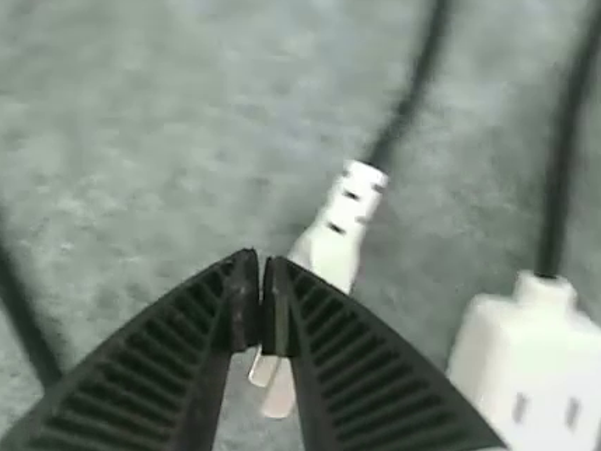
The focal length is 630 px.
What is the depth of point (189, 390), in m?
0.092
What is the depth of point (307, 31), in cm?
13.5
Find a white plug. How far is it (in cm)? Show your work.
Location: (533, 363)
Opposite edges: (479, 297), (600, 436)
Span in pixels = √((600 − 479)² + (436 − 297)²) = 184 px
True span ≈ 4.0 cm
Distance = focal length × true span / span in pixels = 630 × 4.0 / 184 = 13.7 cm
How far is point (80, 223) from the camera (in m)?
0.138
